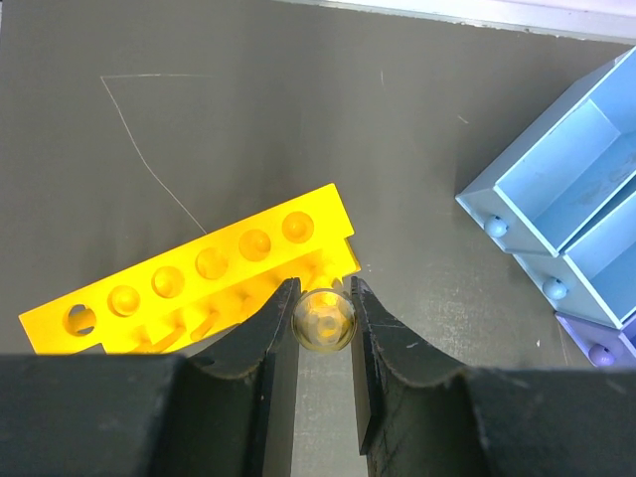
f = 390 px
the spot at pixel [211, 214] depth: 353 mm
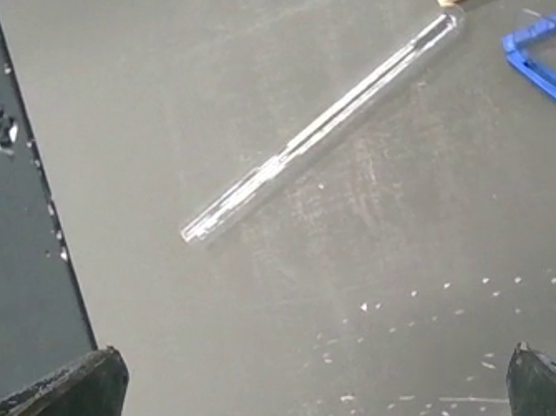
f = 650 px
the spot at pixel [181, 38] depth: 305 mm
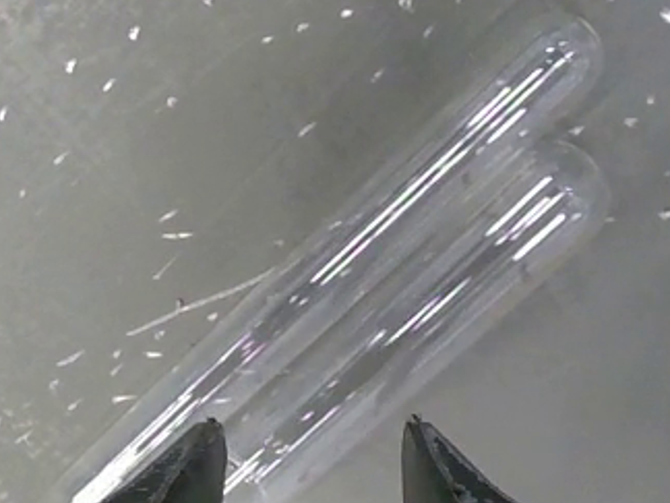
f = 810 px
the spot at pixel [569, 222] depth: 156 mm
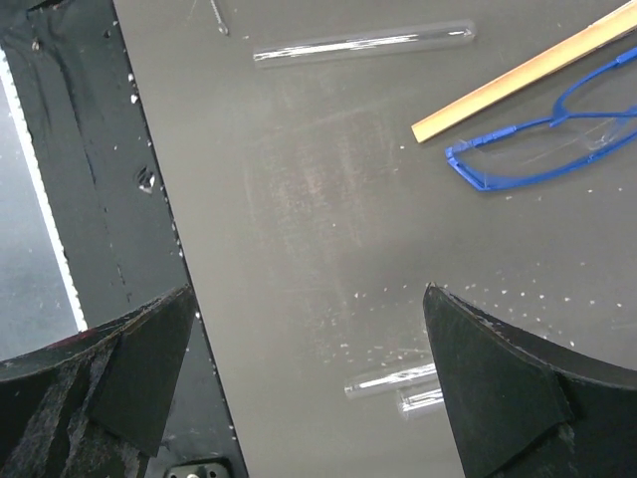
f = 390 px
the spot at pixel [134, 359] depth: 99 mm
